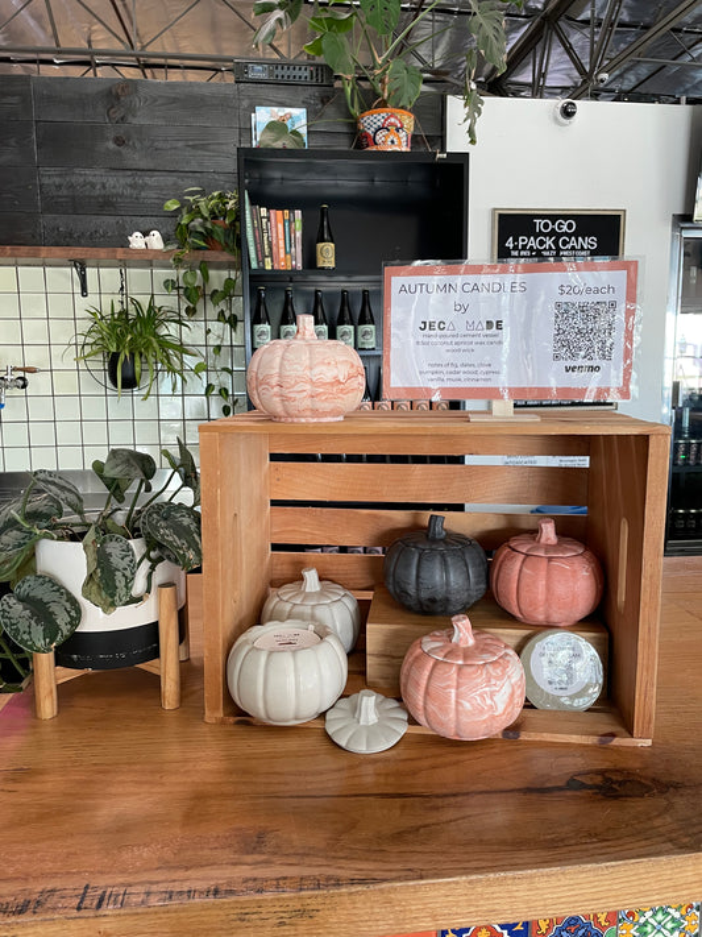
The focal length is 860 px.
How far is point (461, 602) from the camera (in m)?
0.934
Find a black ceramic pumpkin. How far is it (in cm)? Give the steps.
Pixel: (436, 571)
Edges: (383, 566), (486, 575)
Span in the image = √((486 − 383)² + (575 − 566)²) = 103 px
Real span ≈ 11.1 cm
Depth = focal length × real span ÷ span in the image = 860 × 11.1 ÷ 103 = 92.7 cm
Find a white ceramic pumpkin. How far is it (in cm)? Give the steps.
Pixel: (286, 671)
Edges: (227, 679), (347, 663)
Span in the image = √((347 − 227)² + (679 − 663)²) = 121 px
Real span ≈ 11.7 cm
Depth = focal length × real span ÷ span in the image = 860 × 11.7 ÷ 121 = 83.2 cm
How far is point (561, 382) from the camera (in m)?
0.859
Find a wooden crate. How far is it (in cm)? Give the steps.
Pixel: (402, 493)
Edges: (204, 501), (659, 548)
Span in the image = √((659 − 204)² + (548 − 501)²) = 457 px
Real span ≈ 52.1 cm
Depth = focal length × real span ÷ span in the image = 860 × 52.1 ÷ 457 = 98.0 cm
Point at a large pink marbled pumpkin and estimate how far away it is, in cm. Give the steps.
Pixel: (462, 681)
Edges: (403, 660), (523, 704)
Span in the image = √((523 − 403)² + (704 − 660)²) = 128 px
Real span ≈ 12.0 cm
Depth = focal length × real span ÷ span in the image = 860 × 12.0 ÷ 128 = 80.6 cm
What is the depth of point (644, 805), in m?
0.735
